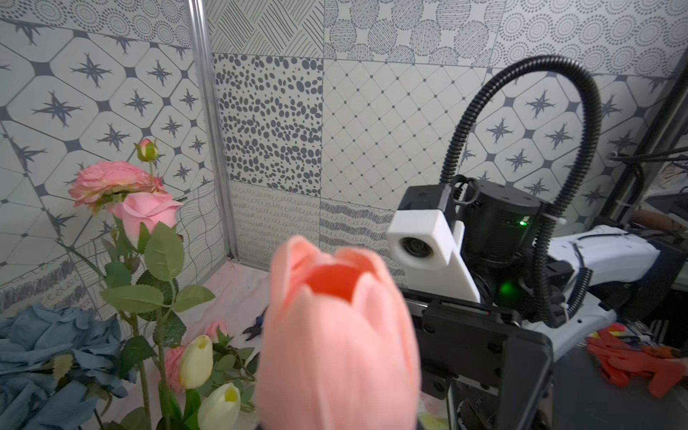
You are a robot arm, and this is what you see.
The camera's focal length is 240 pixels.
Comparing pixel column 520, row 30 and pixel column 148, row 180, the smaller distance from the camera belongs to pixel column 148, row 180.
The z-distance from the camera to pixel column 136, row 132 is 0.523 meters.
The camera is separated from pixel column 328, row 52 by 0.558 meters.
Checking pixel column 72, row 253 against pixel column 428, row 241, the farther from the camera turns out to be pixel column 72, row 253.
Looking through the camera, pixel column 605, row 334 is about 0.642 meters away.
